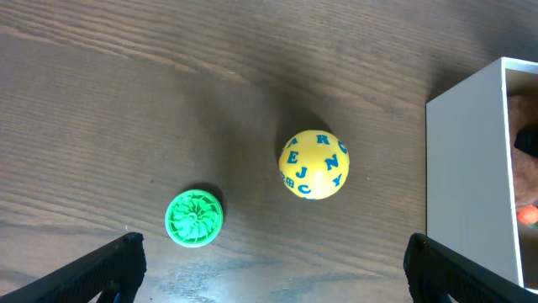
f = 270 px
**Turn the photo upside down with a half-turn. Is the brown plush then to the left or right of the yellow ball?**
Left

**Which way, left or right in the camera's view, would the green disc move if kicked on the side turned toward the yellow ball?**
Left

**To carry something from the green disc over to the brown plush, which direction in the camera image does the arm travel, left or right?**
Right

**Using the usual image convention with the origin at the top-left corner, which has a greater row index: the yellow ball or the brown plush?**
The yellow ball

